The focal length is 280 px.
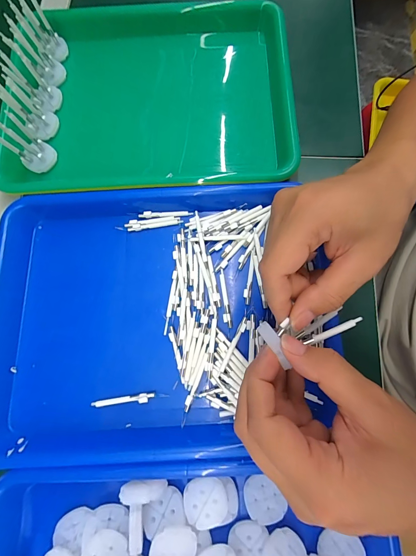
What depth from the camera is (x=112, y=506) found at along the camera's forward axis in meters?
0.264

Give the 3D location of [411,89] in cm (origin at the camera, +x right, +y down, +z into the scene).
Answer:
(22.4, -20.8, 27.1)

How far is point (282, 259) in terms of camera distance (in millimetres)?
176

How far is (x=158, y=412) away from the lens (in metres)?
0.283

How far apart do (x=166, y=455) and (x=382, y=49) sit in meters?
1.734

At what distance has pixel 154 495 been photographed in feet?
0.790

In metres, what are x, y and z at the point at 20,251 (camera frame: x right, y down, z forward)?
(-0.196, -0.032, 0.308)

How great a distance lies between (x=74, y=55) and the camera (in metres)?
0.348

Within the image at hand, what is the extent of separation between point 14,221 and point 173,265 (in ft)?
0.548

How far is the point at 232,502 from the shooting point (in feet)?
0.840

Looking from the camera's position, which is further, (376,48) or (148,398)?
(376,48)

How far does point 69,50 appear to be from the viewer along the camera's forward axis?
1.129 ft

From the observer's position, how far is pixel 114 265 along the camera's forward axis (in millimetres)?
307

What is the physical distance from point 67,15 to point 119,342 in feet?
1.295

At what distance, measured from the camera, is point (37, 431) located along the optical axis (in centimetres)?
27.8

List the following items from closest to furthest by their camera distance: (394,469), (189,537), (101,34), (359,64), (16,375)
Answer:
(394,469) → (189,537) → (16,375) → (101,34) → (359,64)

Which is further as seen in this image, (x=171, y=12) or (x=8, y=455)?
(x=171, y=12)

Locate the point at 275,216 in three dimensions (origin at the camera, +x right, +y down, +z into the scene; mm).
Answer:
(50, -46, 195)

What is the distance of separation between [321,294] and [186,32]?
0.377 m

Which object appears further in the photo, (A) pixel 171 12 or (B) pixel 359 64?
(B) pixel 359 64

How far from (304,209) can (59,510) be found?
0.330 metres

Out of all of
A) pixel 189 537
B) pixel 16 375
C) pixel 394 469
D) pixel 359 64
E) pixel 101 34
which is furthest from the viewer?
pixel 359 64

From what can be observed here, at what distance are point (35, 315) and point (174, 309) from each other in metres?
0.145
